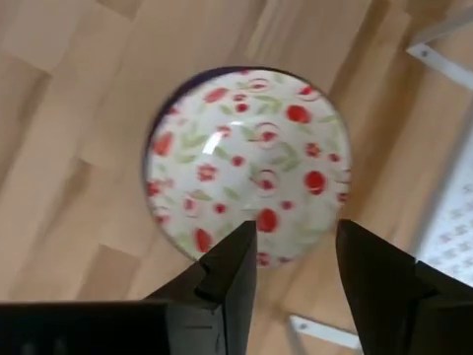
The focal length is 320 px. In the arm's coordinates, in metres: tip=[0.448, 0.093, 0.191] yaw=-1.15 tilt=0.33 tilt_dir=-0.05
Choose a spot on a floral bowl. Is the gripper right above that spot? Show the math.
Floral bowl: at (247, 161)
Going straight down, the gripper lands at: (257, 193)
Gap right in the image: about -0.007 m
Gap up in the image: about 0.023 m
Image right, in the arm's axes = (cos(yaw), sin(yaw)) = (cos(-1.15), sin(-1.15)) = (0.408, -0.913)
Image up, in the arm's axes = (-sin(yaw), cos(yaw)) = (0.913, 0.408)
Move = gap right * image right + gap up * image up = -0.007 * (0.408, -0.913) + 0.023 * (0.913, 0.408) = (0.018, 0.016) m
Goal = tip + move = (0.448, 0.093) + (0.018, 0.016) = (0.466, 0.109) m
Distance to move = sqrt(0.018^2 + 0.016^2) = 0.024 m
Lined up (within 0.02 m)? 0.024 >= 0.02, so no
